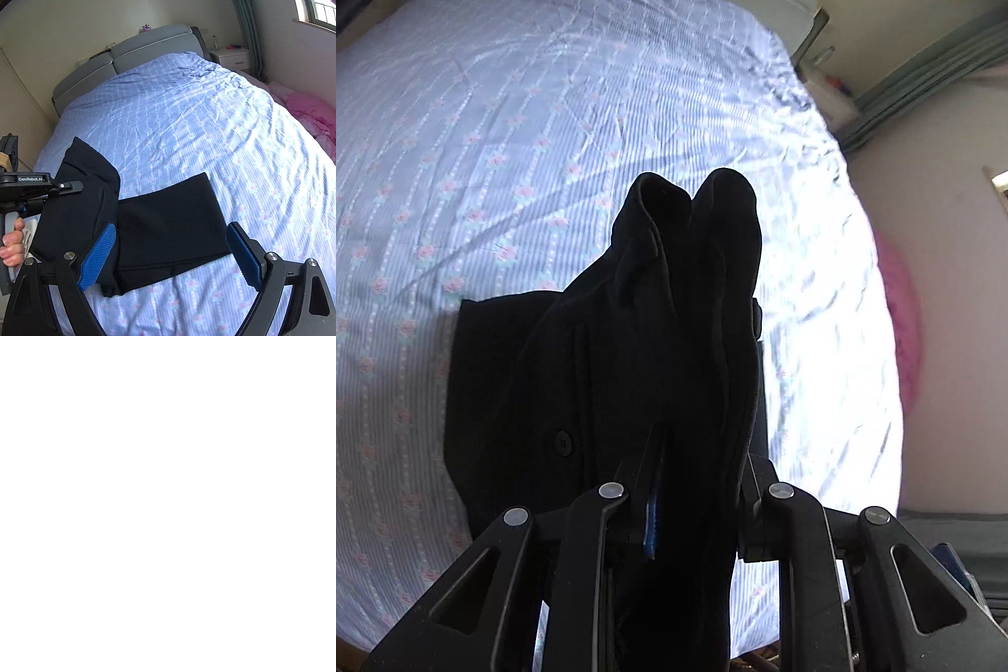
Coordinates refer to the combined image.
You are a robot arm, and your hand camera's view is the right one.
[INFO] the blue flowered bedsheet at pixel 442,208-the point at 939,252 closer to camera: The blue flowered bedsheet at pixel 442,208.
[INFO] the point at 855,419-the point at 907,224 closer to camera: The point at 855,419.
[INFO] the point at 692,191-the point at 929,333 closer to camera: The point at 692,191.
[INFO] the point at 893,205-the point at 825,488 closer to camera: The point at 825,488.
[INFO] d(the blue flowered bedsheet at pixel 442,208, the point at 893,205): 175.7 cm.
